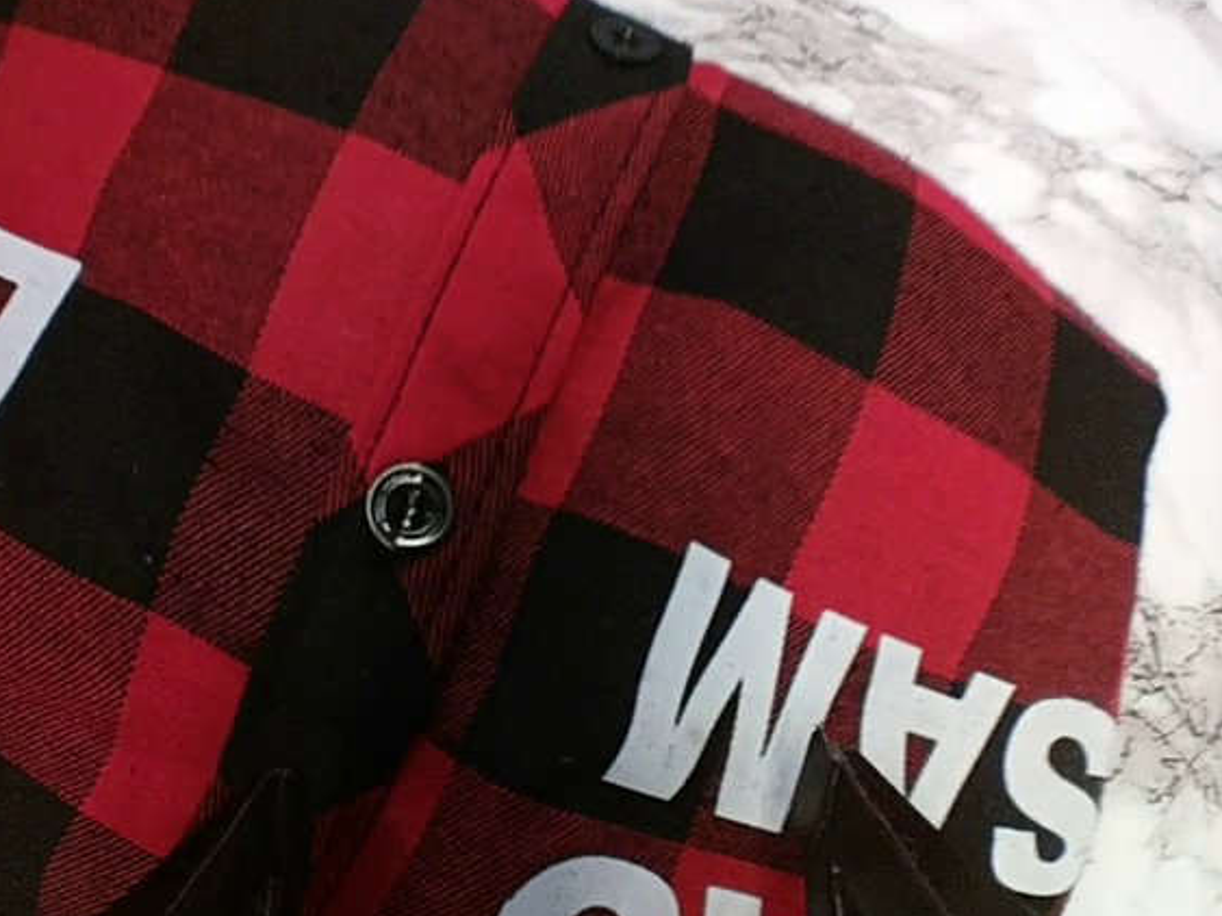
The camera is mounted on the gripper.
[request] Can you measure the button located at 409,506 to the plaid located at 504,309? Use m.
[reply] 0.03 metres
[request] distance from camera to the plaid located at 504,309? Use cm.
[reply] 11 centimetres
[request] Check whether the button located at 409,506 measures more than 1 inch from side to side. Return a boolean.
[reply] False
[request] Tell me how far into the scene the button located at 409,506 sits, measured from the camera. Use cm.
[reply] 10 centimetres
